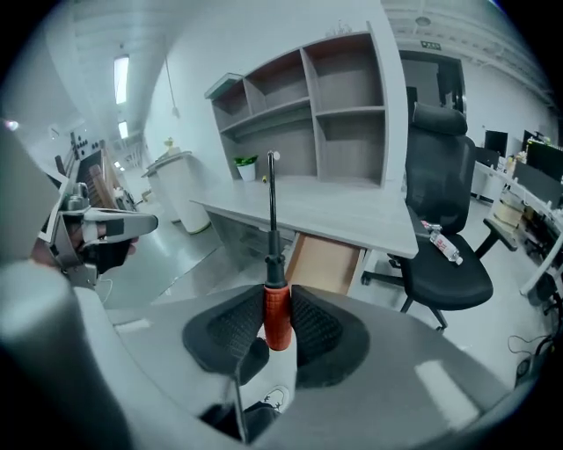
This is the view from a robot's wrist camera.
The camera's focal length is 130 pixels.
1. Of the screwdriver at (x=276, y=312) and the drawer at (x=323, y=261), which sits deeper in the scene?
The drawer
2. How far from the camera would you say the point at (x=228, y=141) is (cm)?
77.4 centimeters
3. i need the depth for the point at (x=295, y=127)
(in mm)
584 millimeters
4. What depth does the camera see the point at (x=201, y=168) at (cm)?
129.4 centimeters
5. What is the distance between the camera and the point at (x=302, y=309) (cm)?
8.7 centimeters
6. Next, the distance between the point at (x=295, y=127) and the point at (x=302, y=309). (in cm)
73.0 centimeters
